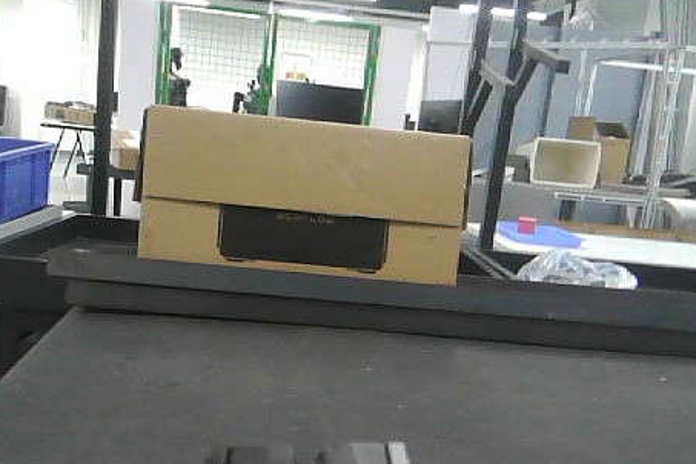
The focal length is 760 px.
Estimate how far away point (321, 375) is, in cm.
89.9
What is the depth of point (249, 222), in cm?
108.5
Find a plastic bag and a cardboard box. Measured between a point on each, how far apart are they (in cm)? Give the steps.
Plastic bag: at (558, 266), depth ≈ 189.6 cm
Cardboard box: at (243, 189), depth ≈ 107.7 cm
Difference across the image ≈ 73.5 cm
Depth difference = 189.6 - 107.7 = 81.9 cm
Total distance = sqrt(difference across the image^2 + depth difference^2) = sqrt(73.5^2 + 81.9^2) = 110.0 cm
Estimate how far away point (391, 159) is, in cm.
107.9
